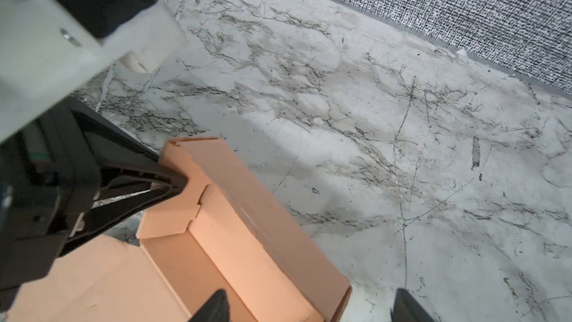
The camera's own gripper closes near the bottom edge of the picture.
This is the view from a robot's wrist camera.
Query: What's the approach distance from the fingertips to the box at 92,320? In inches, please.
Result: ~2.7 inches
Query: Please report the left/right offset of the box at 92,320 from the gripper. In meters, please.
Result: 0.187 meters to the left
